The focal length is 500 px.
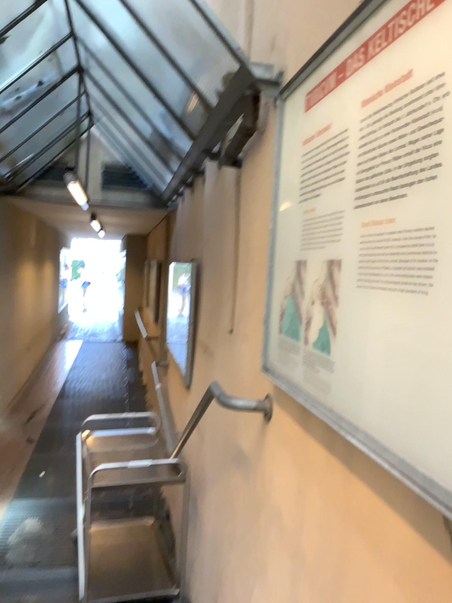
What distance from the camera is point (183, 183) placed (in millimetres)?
4172

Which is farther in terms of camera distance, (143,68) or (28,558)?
(28,558)

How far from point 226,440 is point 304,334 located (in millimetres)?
1165

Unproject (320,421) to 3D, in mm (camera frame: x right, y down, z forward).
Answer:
(228, 298, 1229)

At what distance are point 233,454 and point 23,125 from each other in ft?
10.1

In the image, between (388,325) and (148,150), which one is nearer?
(388,325)

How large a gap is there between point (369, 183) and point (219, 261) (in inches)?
71.7

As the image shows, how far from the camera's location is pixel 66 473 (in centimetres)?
454

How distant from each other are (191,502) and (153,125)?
7.61ft

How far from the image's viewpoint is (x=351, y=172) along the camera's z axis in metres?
1.06

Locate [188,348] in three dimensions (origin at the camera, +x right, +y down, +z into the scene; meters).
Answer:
(-0.27, 0.35, 3.55)

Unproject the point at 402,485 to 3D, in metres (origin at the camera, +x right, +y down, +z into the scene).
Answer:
(0.31, 0.33, 0.89)

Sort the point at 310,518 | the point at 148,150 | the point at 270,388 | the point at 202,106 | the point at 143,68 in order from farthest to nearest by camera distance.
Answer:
the point at 148,150
the point at 143,68
the point at 202,106
the point at 270,388
the point at 310,518

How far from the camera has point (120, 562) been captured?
2.95 m

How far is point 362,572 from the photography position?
102 cm

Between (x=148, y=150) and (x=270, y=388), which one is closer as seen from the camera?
(x=270, y=388)

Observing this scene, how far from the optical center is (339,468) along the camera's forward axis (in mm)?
1144

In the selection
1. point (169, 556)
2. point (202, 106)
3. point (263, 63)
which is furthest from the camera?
point (169, 556)

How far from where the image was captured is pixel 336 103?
1.15m

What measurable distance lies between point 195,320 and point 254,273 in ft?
4.85

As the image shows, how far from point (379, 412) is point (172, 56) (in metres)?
1.88

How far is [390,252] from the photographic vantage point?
0.90 m

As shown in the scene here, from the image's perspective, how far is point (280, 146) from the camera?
5.04ft
